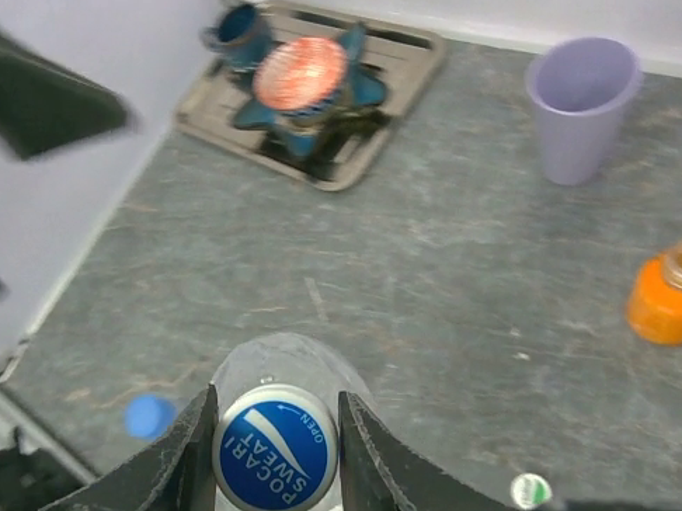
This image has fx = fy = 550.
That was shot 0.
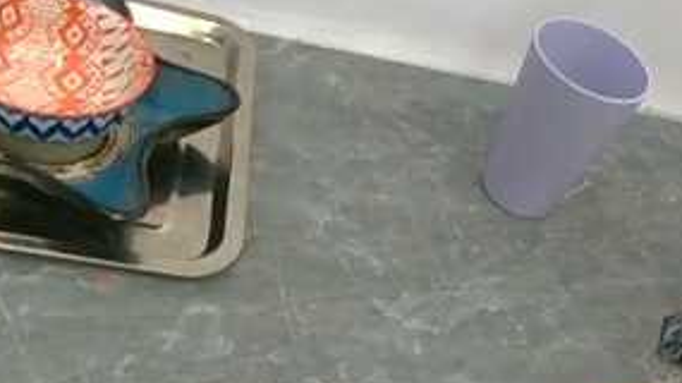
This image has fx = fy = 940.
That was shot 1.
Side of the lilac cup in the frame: right.
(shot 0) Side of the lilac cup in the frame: right.
